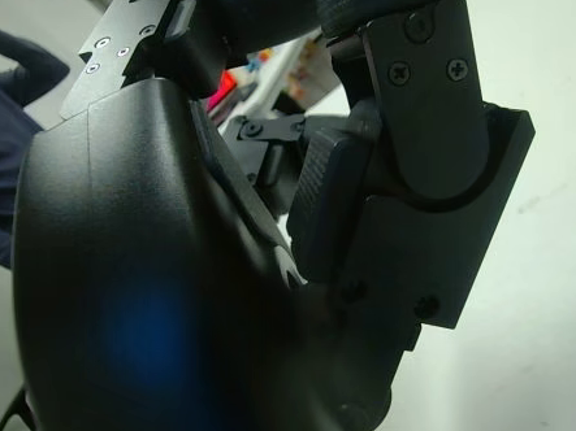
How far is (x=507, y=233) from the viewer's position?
0.668 feet

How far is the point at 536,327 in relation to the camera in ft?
0.537

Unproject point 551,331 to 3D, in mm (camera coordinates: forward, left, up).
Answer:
(158, -110, -48)

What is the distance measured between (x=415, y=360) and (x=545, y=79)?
213 mm

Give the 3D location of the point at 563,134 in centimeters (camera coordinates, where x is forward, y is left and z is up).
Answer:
(21.5, -16.2, 4.8)

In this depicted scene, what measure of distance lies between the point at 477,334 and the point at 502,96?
0.640 ft

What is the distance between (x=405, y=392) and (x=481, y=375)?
0.132ft

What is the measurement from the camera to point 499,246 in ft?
0.663

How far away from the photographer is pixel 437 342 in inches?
7.74

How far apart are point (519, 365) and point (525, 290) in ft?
0.116

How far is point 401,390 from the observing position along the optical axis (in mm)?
196

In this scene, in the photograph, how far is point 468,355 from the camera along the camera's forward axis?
180 millimetres

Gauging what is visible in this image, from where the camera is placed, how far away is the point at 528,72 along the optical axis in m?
0.276

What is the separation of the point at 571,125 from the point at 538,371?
146 mm

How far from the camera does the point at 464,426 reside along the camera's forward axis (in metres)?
0.163

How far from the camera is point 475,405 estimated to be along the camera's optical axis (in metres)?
0.165

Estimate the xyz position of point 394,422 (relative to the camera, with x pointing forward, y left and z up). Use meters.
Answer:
(0.188, -0.051, -0.097)
